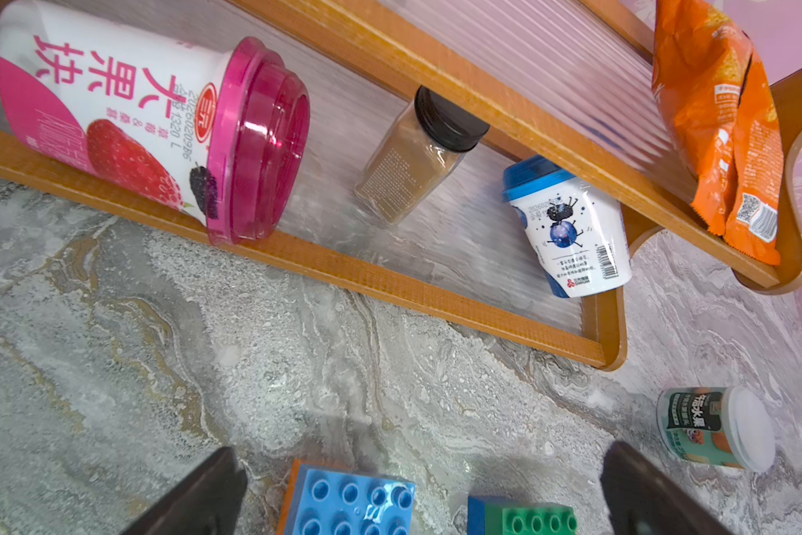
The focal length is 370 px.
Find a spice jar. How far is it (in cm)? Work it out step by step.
Location: (415, 165)
Endpoints: (385, 135), (445, 179)
Span in the image = sqrt((445 - 385)^2 + (179 - 135)^2) = 74 px
Real span: about 4.2 cm
Depth = focal length * real span / span in the image = 370 * 4.2 / 74 = 21.0 cm
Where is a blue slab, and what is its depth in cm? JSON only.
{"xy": [344, 523], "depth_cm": 18.9}
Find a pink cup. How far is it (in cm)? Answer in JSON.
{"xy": [127, 112], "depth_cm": 15.9}
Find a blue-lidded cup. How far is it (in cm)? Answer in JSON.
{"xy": [569, 233], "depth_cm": 29.7}
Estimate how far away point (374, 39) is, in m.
0.135
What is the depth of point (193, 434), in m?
0.203
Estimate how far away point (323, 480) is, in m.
0.192
